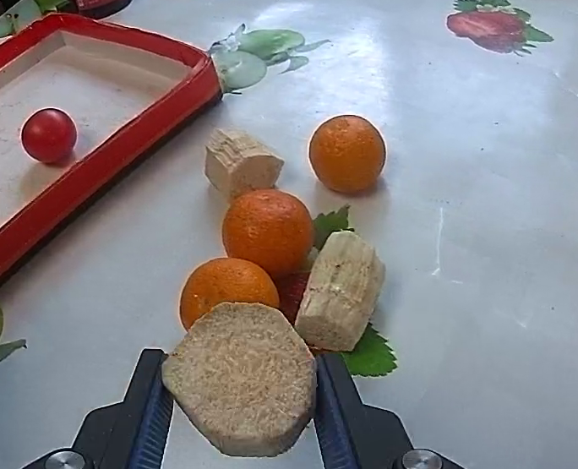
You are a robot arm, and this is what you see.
depth to point 525,8: 33.6 cm
point 383,434 depth from viewpoint: 9.1 cm
point 498,349 camera depth: 17.9 cm
point 352,243 depth estimate: 18.3 cm
farther one between point 2,84 and point 390,128: point 2,84
